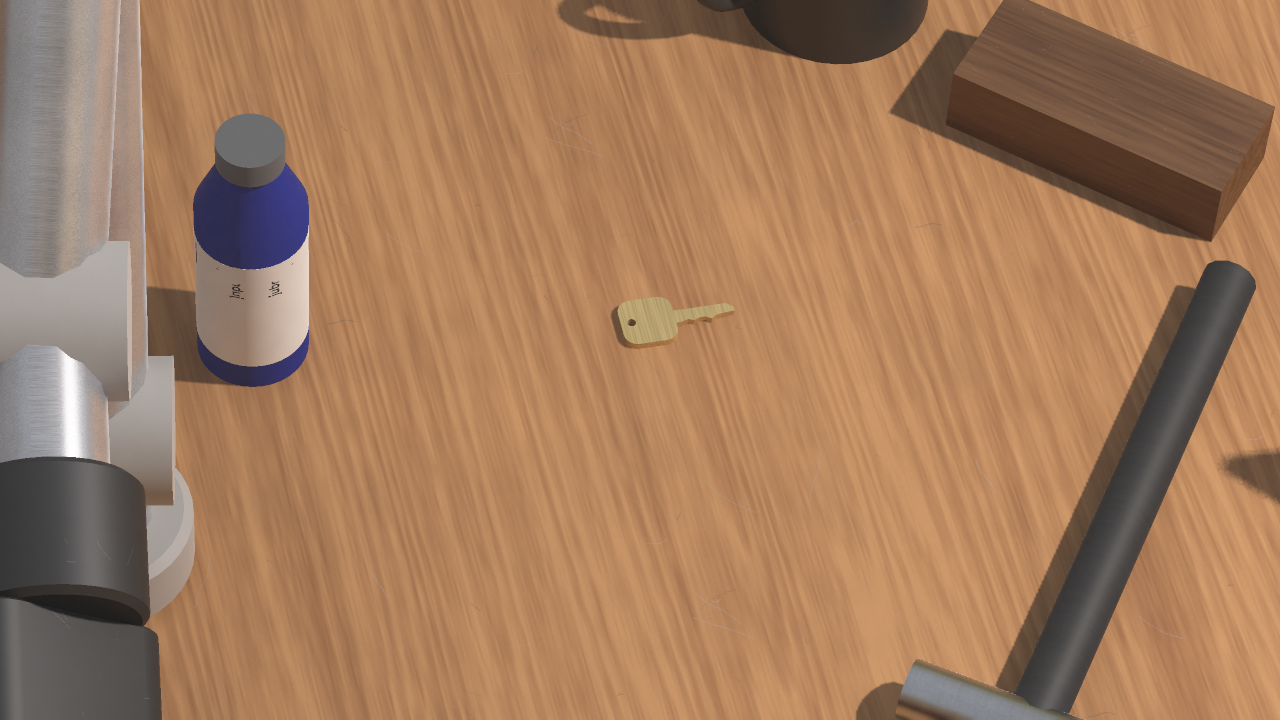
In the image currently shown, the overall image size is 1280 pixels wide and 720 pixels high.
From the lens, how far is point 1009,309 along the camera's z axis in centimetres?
240.6

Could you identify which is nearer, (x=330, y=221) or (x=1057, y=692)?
(x=1057, y=692)

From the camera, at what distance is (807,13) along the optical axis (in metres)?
2.465

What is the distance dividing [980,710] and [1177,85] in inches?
13.94

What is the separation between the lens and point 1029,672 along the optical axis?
226.0 cm

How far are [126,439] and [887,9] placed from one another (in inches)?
18.33

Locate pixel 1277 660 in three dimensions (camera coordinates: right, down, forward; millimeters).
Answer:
(274, 129, 2296)

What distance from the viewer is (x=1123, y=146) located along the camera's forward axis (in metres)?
2.420

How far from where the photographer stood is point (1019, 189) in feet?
8.034

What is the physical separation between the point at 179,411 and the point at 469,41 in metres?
0.252

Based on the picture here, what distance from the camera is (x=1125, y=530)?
2.304 meters

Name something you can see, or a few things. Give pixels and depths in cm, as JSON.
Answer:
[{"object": "block", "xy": [1109, 116], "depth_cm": 243.0}]

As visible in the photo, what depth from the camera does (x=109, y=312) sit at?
6.717ft

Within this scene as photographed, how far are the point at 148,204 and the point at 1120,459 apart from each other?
0.456 metres

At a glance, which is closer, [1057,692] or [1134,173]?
[1057,692]

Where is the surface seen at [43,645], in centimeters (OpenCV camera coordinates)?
(-22.3, 10.7, 199.8)

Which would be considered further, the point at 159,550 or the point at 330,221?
the point at 330,221

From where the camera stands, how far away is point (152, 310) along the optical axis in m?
2.382
